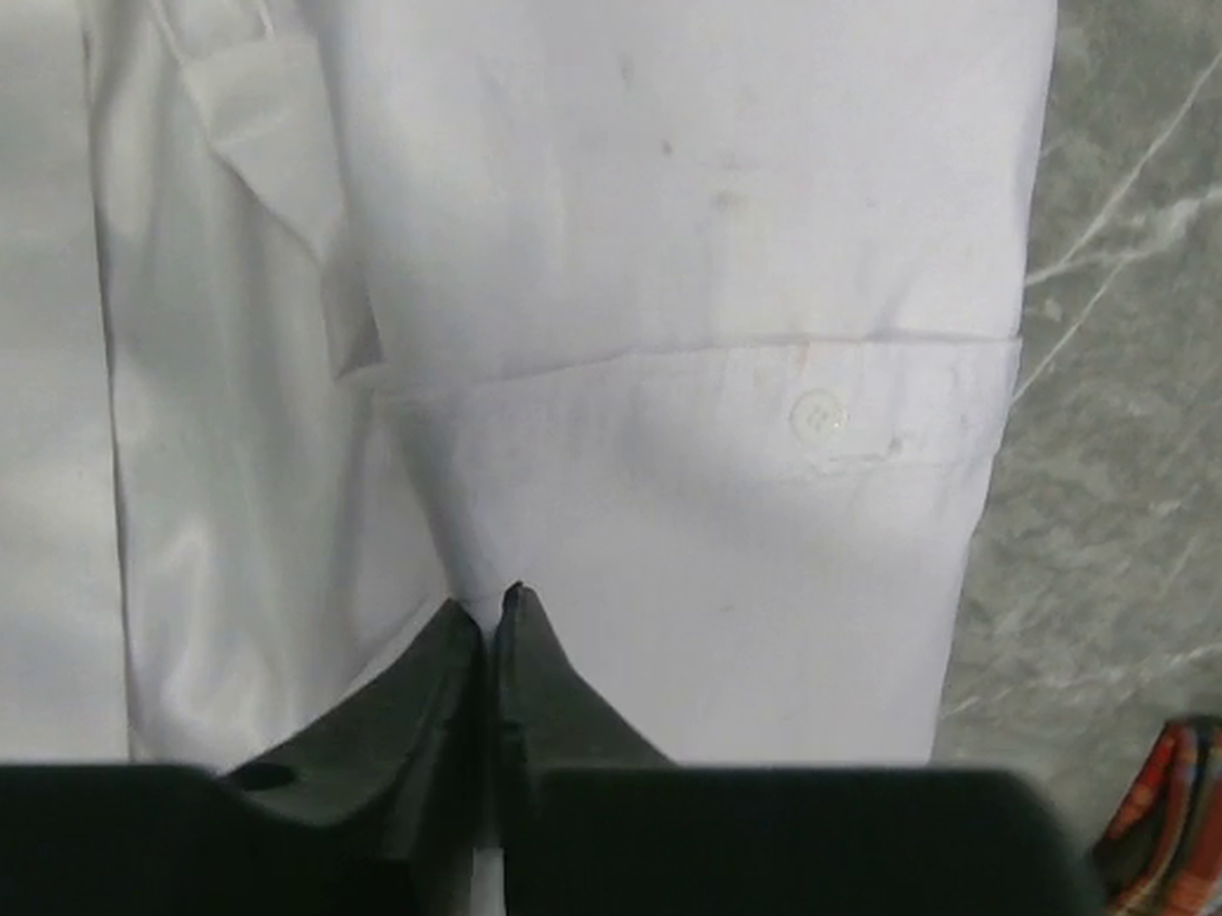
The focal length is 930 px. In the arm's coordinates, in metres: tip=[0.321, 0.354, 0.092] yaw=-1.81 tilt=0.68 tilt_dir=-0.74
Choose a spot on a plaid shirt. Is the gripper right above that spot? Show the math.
Plaid shirt: at (1180, 846)
Spot straight below the gripper: (414, 516)
Offset right in the image ≈ 0.302 m
Offset up in the image ≈ -0.174 m
Image right, in the arm's axes = (cos(yaw), sin(yaw)) = (cos(-1.81), sin(-1.81)) = (-0.237, -0.972)
Image up, in the arm's axes = (-sin(yaw), cos(yaw)) = (0.972, -0.237)
Move = offset right × image right + offset up × image up = 0.302 × (-0.237, -0.972) + (-0.174) × (0.972, -0.237) = (-0.241, -0.252) m
New position = tip + move = (0.321, 0.354) + (-0.241, -0.252) = (0.080, 0.102) m
Length of the move = √((-0.241)² + (-0.252)²) = 0.349 m
Lined up (within 0.02 m)? 0.349 ≥ 0.02, so no
